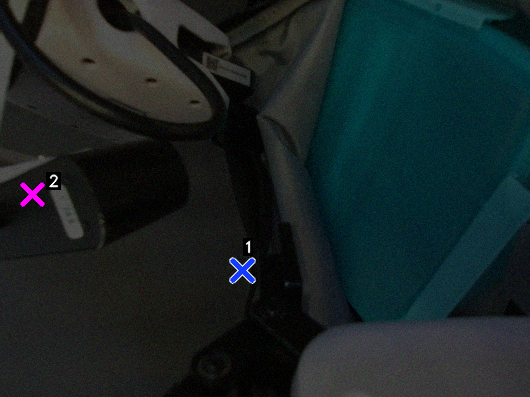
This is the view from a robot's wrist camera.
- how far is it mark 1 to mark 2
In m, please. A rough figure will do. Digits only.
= 0.55
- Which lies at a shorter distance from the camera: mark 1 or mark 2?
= mark 2
